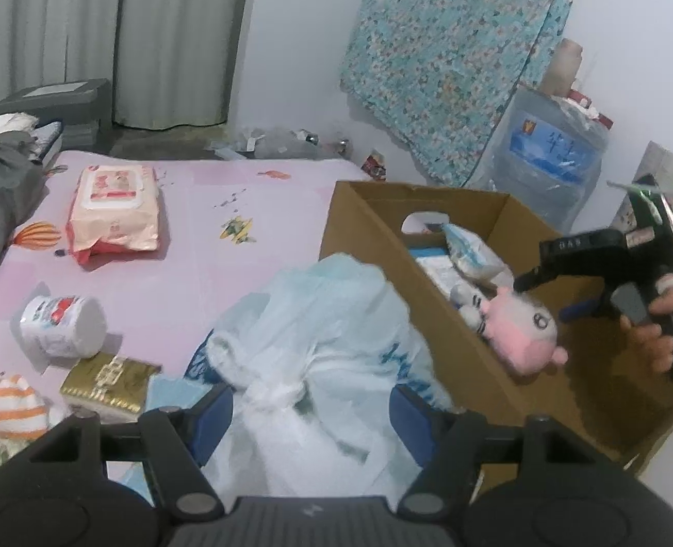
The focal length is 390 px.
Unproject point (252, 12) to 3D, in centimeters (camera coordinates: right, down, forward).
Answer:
(-41.9, -141.5, 168.3)

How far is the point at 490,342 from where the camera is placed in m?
0.355

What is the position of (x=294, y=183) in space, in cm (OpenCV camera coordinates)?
(-7.1, -15.7, 65.7)

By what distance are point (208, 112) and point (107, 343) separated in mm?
2248

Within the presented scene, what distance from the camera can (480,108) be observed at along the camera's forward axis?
1.196 m

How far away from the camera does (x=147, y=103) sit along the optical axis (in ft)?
6.519

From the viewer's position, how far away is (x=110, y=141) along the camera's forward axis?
1.743m

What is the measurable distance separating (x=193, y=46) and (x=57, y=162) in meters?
1.812

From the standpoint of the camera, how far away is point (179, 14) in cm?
170.9

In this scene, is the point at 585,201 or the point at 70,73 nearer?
the point at 585,201

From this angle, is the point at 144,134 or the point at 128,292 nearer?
the point at 128,292

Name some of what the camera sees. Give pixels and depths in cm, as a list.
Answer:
- wipes packet [114,213]: 38.1 cm
- brown cardboard box [375,239]: 34.5 cm
- knotted white plastic bag [318,321]: 22.6 cm
- white tub [63,327]: 23.5 cm
- gold packet [109,381]: 24.5 cm

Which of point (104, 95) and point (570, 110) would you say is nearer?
point (570, 110)

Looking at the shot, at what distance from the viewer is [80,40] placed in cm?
155.4

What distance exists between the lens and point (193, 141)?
203.3cm

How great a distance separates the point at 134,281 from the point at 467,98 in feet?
4.232

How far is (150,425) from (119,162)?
666mm

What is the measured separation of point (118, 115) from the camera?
1.978m
